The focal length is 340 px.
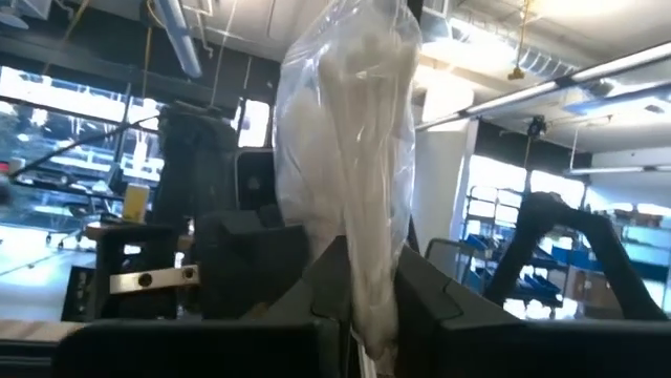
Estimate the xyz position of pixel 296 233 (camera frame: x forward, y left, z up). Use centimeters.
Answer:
(13.1, 1.6, -1.6)

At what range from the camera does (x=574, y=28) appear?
2929 mm

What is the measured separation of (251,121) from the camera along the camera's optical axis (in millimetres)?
4395

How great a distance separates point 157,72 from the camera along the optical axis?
4083mm

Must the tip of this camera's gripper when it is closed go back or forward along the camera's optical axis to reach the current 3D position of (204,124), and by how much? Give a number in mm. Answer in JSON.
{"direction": "forward", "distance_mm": 295}

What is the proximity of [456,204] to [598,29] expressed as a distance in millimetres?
2383

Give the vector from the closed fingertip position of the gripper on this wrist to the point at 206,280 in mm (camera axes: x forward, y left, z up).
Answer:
(54, 74, -24)

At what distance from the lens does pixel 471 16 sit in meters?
2.77

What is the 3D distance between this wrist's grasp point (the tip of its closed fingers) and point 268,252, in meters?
0.05

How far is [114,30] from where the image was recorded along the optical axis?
395.6cm

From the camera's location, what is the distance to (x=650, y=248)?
4.32 meters

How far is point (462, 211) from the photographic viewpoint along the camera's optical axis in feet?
15.16

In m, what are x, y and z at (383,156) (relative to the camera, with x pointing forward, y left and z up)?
(0.087, -0.012, 0.009)

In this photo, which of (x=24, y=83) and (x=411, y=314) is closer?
(x=411, y=314)

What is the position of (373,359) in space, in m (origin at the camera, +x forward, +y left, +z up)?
(0.079, -0.008, -0.039)

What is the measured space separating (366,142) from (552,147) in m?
6.01

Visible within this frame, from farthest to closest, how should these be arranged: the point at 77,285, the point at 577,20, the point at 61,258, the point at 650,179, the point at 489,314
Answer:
the point at 650,179 > the point at 61,258 > the point at 577,20 > the point at 77,285 > the point at 489,314

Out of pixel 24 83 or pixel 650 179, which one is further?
pixel 650 179

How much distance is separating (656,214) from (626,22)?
288.5 cm

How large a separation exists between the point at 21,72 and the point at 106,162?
4.258 ft

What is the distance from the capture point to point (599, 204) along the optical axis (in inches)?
193.09

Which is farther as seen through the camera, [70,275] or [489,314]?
[70,275]

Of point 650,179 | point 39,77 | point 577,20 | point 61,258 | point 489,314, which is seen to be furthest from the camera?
point 650,179

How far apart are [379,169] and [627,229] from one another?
596.4cm

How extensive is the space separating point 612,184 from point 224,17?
18.291ft

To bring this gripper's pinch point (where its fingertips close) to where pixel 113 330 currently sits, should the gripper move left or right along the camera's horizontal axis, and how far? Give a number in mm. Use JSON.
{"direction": "left", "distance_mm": 33}

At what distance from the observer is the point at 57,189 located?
11.947 ft
